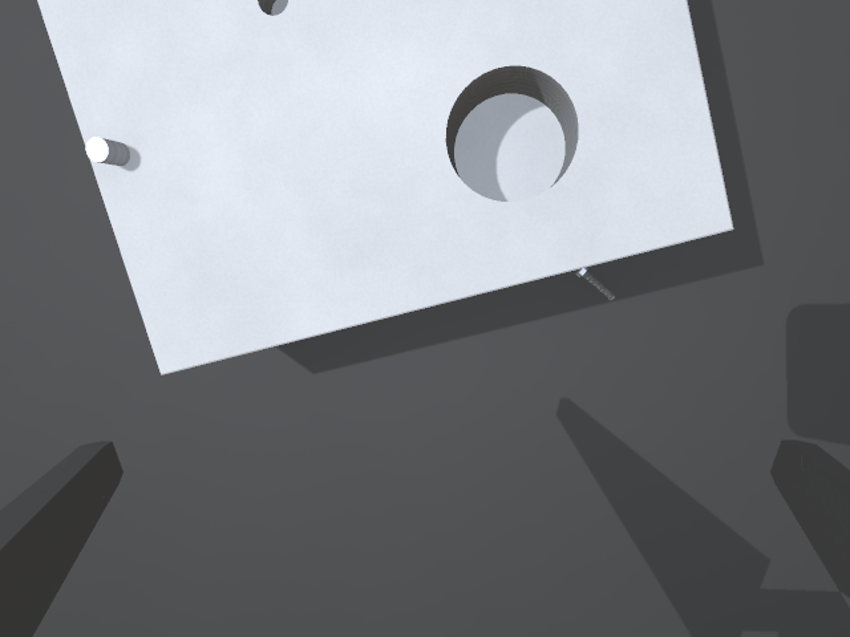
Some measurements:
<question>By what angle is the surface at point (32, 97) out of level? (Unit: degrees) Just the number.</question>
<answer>0</answer>
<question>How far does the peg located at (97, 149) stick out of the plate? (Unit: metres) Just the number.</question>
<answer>0.010</answer>
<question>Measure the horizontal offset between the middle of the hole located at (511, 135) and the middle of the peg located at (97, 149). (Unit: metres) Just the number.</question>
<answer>0.123</answer>
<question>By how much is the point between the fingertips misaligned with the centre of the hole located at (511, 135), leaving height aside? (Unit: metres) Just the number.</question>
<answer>0.060</answer>
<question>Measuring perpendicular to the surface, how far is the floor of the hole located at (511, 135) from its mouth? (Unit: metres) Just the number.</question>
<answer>0.032</answer>
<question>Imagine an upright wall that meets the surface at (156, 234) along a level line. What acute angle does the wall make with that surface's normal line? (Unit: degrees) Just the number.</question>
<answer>0</answer>
